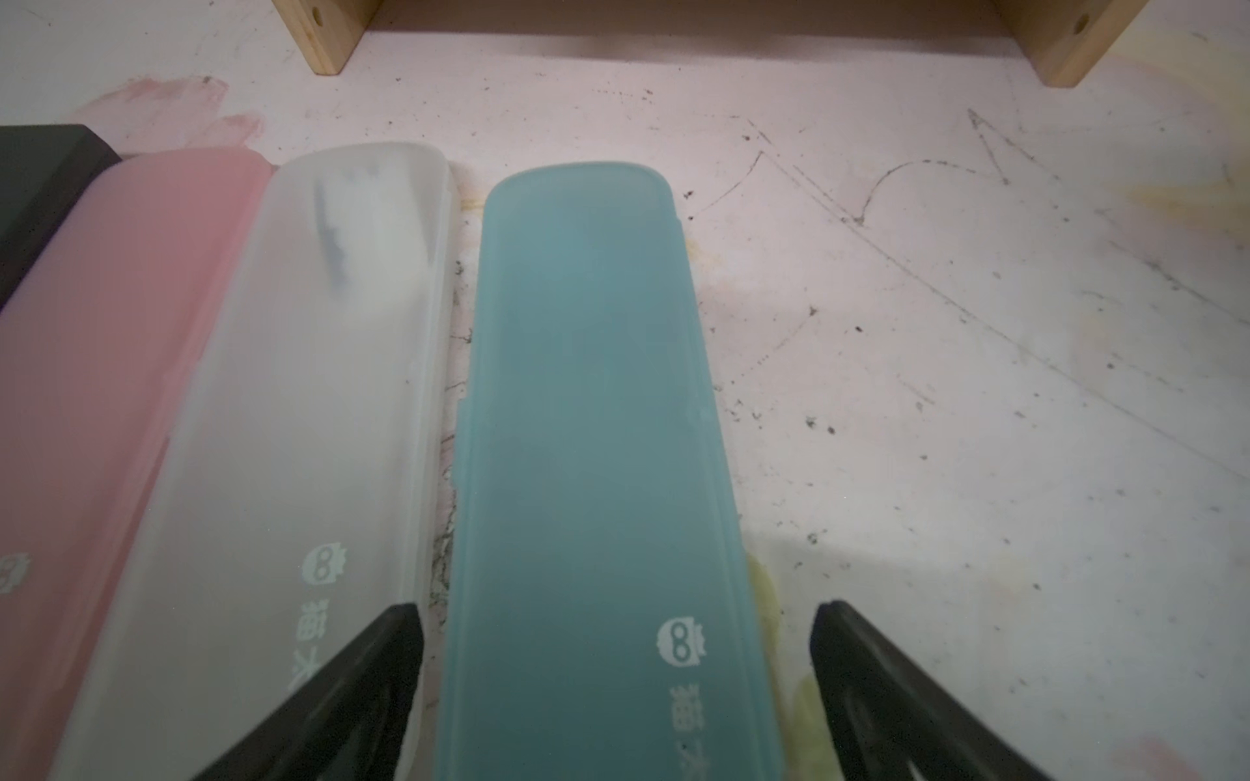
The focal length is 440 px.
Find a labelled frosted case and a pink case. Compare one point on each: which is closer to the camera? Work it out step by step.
Labelled frosted case: at (284, 532), depth ≈ 11.8 cm
Pink case: at (111, 313), depth ≈ 15.0 cm
Comparison: 11.8 < 15.0
Answer: labelled frosted case
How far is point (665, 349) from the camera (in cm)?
14.0
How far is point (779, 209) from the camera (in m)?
0.19
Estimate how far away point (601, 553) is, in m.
0.11
